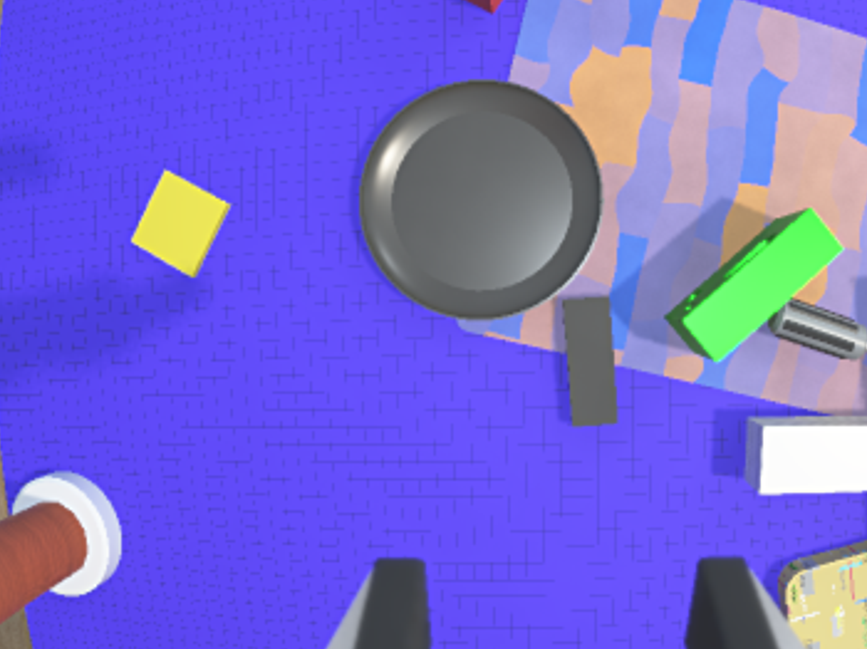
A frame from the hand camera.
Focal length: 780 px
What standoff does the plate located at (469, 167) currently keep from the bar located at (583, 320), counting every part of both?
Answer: 5 millimeters.
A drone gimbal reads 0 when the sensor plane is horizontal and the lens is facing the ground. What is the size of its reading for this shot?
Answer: 8°.
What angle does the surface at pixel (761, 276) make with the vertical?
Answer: 89°.
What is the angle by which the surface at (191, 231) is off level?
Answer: 0°.
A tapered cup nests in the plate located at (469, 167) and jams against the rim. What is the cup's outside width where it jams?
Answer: 145 millimeters.
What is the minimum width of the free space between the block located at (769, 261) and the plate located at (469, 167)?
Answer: 59 millimeters.
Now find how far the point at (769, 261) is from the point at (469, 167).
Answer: 189 millimeters.
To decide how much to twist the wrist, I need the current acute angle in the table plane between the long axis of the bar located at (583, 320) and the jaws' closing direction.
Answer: 85°.
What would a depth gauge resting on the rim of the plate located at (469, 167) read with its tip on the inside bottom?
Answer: 11 millimeters.
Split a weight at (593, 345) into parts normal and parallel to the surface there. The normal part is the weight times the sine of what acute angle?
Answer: 90°.
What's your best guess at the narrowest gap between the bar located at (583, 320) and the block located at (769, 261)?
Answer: 34 millimeters.
